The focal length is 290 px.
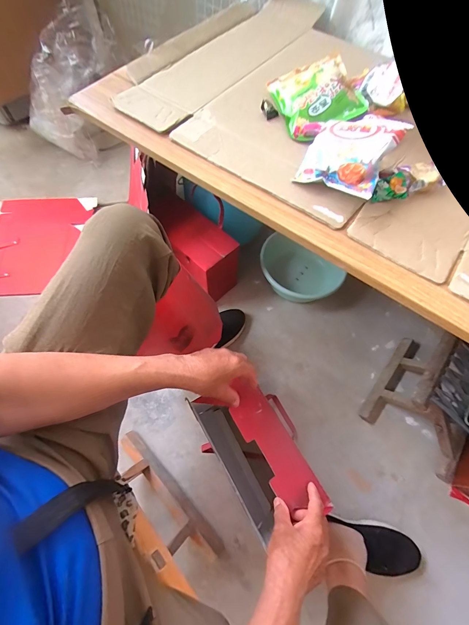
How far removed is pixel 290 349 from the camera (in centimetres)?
82.7

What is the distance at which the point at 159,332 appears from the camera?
1.806 ft

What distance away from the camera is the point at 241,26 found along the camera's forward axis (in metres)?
0.665

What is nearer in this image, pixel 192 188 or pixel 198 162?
pixel 198 162

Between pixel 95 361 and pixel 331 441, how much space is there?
0.603m

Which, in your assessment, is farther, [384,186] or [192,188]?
[192,188]

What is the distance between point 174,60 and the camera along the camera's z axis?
59.8 cm

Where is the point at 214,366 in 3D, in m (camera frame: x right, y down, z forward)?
(-0.028, 0.075, 0.406)

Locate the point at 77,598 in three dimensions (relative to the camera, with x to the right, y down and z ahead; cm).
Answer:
(-12.4, 22.5, 23.1)

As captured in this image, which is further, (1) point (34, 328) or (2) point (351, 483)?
(2) point (351, 483)

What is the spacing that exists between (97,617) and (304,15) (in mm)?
1060

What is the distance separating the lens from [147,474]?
26.01 inches

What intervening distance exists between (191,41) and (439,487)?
112.4 cm

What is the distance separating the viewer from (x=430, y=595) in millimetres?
599

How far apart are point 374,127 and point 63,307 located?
46.3 centimetres

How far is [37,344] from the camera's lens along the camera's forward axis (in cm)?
34.5

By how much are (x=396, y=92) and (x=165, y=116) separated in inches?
14.63

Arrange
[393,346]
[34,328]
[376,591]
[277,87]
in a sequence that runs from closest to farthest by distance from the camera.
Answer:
[34,328] → [277,87] → [376,591] → [393,346]

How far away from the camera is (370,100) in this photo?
1.590 ft

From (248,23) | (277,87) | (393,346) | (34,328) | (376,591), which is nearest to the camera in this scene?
(34,328)

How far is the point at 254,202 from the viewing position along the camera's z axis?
427 millimetres

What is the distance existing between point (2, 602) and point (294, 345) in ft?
2.413

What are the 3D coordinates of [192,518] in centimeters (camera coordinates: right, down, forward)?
(-8.9, 44.1, 62.5)
